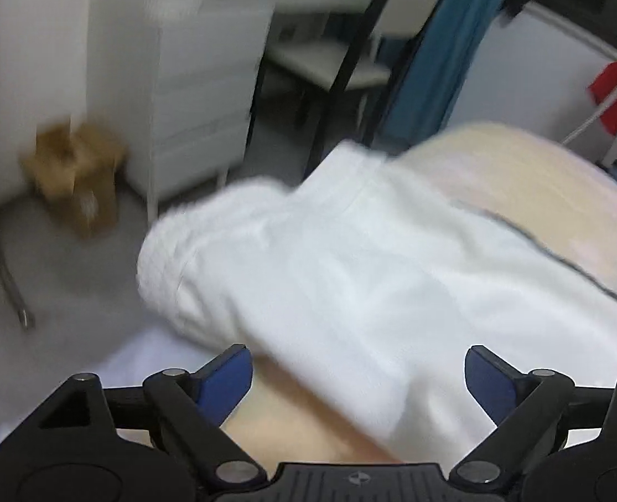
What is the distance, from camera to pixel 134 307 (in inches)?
42.23

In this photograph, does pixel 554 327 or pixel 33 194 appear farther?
pixel 33 194

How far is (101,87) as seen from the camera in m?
1.18

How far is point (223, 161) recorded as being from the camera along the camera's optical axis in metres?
1.39

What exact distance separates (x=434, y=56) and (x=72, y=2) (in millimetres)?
1589

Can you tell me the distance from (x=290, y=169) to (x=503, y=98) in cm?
108.2

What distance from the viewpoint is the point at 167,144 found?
1151mm

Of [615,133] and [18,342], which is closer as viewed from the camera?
[18,342]

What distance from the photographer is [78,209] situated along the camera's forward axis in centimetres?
113.1

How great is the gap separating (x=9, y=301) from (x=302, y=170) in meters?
1.17

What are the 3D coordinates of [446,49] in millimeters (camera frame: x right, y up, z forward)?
(631, 959, 1722)

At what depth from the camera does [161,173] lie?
1198 mm

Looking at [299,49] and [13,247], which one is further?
[299,49]

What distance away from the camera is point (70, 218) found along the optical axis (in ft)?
3.88

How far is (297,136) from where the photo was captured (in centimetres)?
180.5

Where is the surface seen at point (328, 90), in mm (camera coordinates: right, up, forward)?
(59, 539, 1321)

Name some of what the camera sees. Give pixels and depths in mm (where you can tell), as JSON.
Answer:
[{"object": "cardboard box", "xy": [74, 176], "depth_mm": 1041}, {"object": "chair", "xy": [356, 50]}, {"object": "white garment", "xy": [356, 266]}]

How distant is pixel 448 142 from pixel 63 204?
115.1 centimetres
